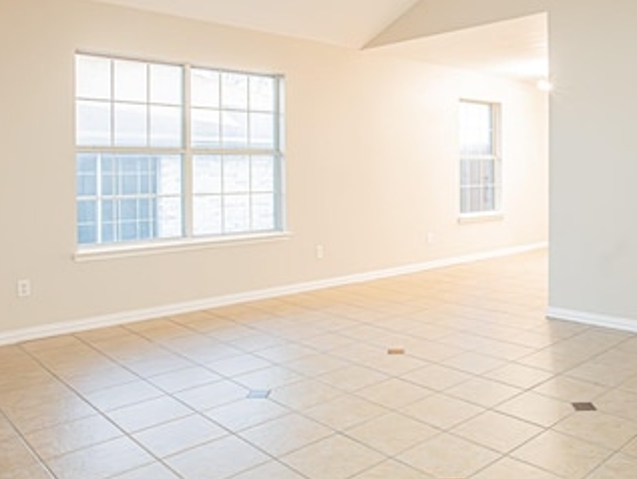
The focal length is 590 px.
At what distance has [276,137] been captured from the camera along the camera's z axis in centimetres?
607

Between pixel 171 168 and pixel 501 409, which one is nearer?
pixel 501 409

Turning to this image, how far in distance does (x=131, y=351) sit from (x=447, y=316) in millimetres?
2378

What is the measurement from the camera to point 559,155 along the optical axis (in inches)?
175

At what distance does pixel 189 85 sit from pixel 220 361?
2.56m

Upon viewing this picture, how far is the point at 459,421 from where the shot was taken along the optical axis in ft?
9.72

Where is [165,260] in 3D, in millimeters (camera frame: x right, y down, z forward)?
(-1239, 144, 5421)

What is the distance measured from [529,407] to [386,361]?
1098 mm

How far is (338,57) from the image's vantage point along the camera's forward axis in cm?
617

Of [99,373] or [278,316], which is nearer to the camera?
[99,373]

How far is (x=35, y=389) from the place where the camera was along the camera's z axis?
384cm

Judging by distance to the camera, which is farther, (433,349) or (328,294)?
(328,294)

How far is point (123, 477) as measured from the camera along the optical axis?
8.95ft

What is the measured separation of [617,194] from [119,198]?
403 centimetres

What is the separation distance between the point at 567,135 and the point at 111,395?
11.6ft

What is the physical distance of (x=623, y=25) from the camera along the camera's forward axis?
155 inches

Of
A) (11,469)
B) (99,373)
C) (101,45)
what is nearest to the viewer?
(11,469)

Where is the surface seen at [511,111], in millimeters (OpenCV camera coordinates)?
(2781, -1839, 8076)

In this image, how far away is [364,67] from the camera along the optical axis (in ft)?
20.9

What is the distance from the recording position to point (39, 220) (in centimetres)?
485

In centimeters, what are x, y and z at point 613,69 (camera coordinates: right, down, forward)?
(222, -127, 405)

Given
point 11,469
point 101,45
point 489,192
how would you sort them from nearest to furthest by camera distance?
point 11,469
point 101,45
point 489,192

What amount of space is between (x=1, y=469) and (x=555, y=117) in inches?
157
